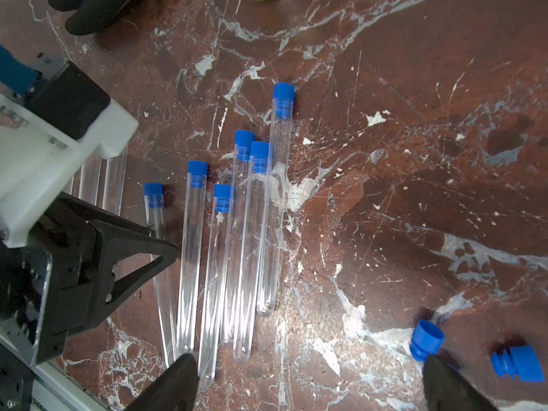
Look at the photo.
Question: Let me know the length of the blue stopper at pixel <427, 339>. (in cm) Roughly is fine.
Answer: Approximately 2 cm.

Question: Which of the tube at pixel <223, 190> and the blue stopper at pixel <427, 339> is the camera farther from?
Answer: The tube.

